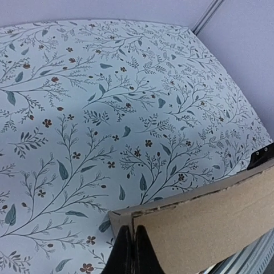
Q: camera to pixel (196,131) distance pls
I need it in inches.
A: 18.3
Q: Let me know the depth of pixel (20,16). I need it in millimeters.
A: 382
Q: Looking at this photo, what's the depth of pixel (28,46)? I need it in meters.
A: 0.376
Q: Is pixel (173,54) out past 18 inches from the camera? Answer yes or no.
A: Yes.
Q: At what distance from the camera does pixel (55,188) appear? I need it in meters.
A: 0.277
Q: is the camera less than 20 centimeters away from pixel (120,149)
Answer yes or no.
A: No.
